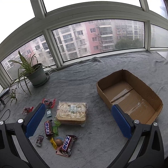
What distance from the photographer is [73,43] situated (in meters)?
0.55

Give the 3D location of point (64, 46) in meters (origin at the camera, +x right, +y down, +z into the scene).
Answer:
(-0.150, -0.287, 0.558)

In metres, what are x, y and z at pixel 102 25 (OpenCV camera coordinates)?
(0.148, -0.441, 0.469)

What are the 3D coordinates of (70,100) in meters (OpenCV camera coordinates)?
(-0.060, 0.076, 0.362)

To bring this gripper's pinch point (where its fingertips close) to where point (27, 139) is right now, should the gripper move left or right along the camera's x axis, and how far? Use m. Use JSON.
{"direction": "left", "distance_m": 0.036}

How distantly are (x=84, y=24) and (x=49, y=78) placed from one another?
475 mm

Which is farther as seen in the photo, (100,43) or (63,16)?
(100,43)

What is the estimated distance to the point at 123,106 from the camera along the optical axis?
27.7cm

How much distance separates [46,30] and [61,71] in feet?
1.07

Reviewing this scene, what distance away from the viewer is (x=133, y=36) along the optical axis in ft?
1.74

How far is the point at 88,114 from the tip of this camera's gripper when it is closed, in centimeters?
18.6

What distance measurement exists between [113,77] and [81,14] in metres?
0.42

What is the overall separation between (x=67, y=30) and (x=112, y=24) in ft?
1.16

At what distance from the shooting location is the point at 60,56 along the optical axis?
59.3cm

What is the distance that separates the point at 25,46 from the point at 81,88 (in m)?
0.58

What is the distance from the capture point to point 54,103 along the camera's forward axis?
36.1 cm

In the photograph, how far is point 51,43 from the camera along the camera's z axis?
478 mm

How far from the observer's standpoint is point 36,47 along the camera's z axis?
50.8 centimetres

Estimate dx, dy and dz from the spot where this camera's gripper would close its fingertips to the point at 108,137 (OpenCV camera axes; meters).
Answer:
(0.092, 0.143, 0.082)

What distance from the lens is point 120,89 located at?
1.118 ft

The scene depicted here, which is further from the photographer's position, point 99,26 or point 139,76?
point 99,26

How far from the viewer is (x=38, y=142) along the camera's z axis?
0.21 metres

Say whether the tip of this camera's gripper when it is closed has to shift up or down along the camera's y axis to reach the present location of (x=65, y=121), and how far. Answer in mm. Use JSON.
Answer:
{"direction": "down", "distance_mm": 98}

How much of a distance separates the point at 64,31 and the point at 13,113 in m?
0.68
